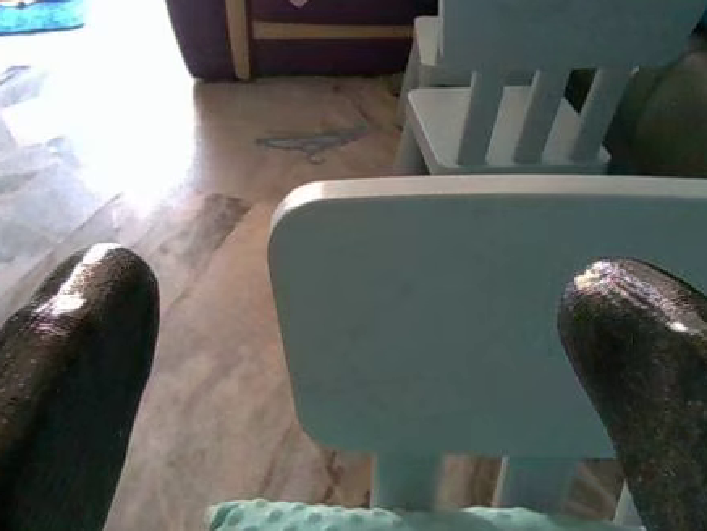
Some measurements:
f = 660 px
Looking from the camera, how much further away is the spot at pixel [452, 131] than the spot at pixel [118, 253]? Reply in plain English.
The offset in depth of the spot at pixel [452, 131] relative to the spot at pixel [118, 253] is 103.0 cm.

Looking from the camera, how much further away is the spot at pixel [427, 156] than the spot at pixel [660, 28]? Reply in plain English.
The offset in depth of the spot at pixel [427, 156] relative to the spot at pixel [660, 28] is 20.7 cm.

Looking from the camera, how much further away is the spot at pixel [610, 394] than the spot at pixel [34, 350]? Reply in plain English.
The offset in depth of the spot at pixel [610, 394] relative to the spot at pixel [34, 350] is 2.3 cm.

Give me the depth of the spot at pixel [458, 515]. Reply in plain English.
Judging by eye, the spot at pixel [458, 515] is 45.1 cm from the camera.

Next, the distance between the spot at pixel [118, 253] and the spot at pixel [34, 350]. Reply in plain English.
From the spot at pixel [118, 253] to the spot at pixel [34, 350] it is 2.6 cm.

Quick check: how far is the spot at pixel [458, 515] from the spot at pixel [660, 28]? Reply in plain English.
A straight line from the spot at pixel [458, 515] to the spot at pixel [660, 28] would be 75.6 cm long.

